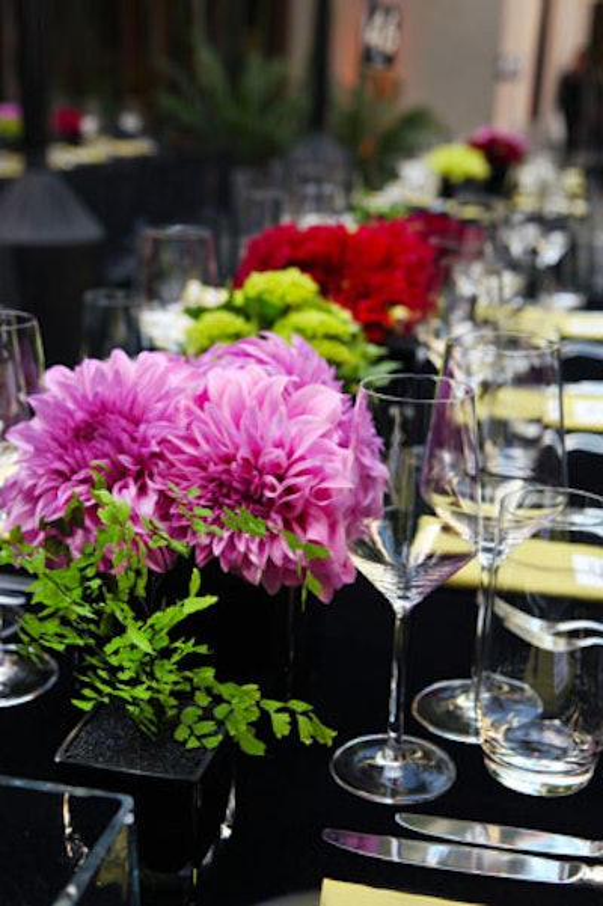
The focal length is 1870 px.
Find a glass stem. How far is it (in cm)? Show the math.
Pixel: (397, 688)
Edges: (392, 760), (401, 614)
Size in the image = √((401 - 392)² + (760 - 614)²) = 146 px
True size ≈ 8.6 cm
Distance = focal length · true size / size in the image = 1870 · 8.6 / 146 = 110.2 cm
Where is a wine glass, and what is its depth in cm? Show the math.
Pixel: (412, 558)
Edges: (391, 802), (427, 377)
Size in the image = √((427 - 391)² + (802 - 377)²) = 427 px
True size ≈ 24.3 cm
Distance = focal length · true size / size in the image = 1870 · 24.3 / 427 = 106.4 cm
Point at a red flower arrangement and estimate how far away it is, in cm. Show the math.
Pixel: (356, 269)
Edges: (249, 241), (434, 290)
Size in the image = √((434 - 249)² + (290 - 241)²) = 191 px
True size ≈ 17.3 cm
Distance = focal length · true size / size in the image = 1870 · 17.3 / 191 = 169.4 cm
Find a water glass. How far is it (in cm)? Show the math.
Pixel: (110, 321)
Edges: (104, 358), (115, 287)
Size in the image = √((115 - 104)² + (358 - 287)²) = 72 px
True size ≈ 6.2 cm
Distance = focal length · true size / size in the image = 1870 · 6.2 / 72 = 161.0 cm
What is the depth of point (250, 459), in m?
1.037
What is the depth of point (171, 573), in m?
1.083
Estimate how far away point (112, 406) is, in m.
1.062
